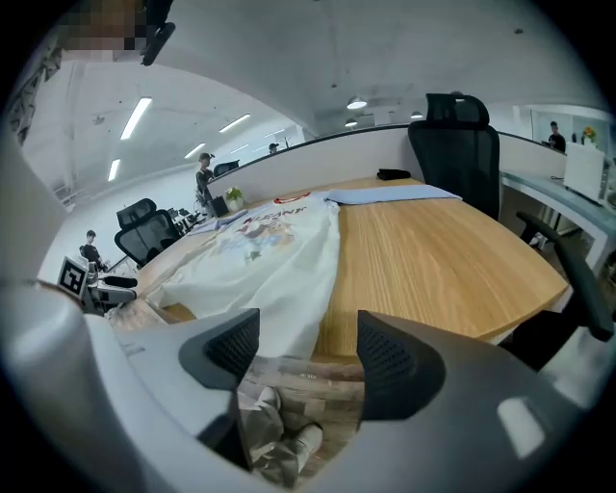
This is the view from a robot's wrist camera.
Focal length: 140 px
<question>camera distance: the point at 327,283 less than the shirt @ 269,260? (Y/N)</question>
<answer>Y</answer>
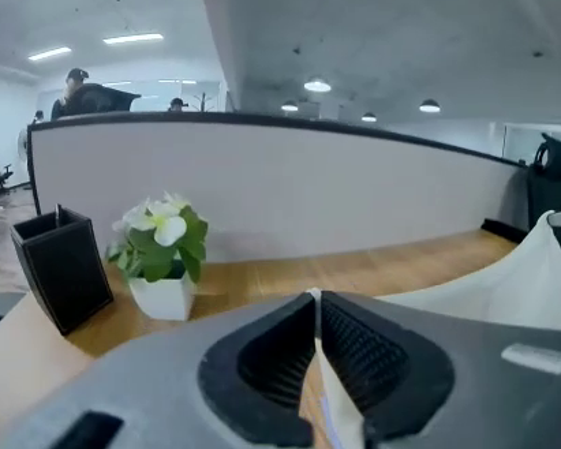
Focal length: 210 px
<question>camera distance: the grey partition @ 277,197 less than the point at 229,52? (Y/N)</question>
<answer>Y</answer>
